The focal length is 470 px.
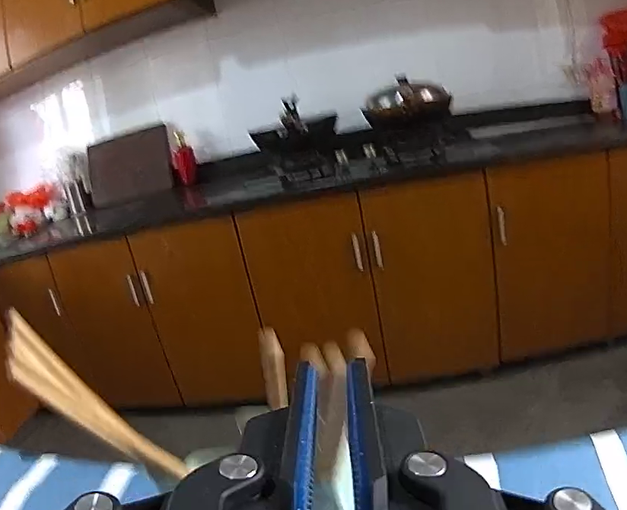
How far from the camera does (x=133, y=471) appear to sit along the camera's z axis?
48.5 centimetres

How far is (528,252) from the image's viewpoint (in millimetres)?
1359

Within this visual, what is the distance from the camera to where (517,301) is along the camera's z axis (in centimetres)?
141.7

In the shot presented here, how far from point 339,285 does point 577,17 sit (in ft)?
5.022

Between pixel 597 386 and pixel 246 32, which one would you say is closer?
pixel 597 386

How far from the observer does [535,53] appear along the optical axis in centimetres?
167.5

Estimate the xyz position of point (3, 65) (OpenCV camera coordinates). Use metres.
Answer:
(-1.323, -0.797, 1.558)

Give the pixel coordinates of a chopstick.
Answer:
(331, 409)

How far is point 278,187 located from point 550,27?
1.341 metres

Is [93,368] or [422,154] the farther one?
[93,368]

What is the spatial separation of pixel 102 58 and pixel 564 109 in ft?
6.791

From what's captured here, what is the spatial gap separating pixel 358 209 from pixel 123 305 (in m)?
0.888

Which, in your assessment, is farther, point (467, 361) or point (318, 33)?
point (318, 33)

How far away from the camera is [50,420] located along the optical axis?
1.736 metres

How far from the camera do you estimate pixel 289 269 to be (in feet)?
4.797

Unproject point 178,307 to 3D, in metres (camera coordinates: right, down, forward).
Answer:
(-0.459, 0.176, 1.547)

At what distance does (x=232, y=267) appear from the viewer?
4.855 feet

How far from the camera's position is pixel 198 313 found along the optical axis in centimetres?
154.6
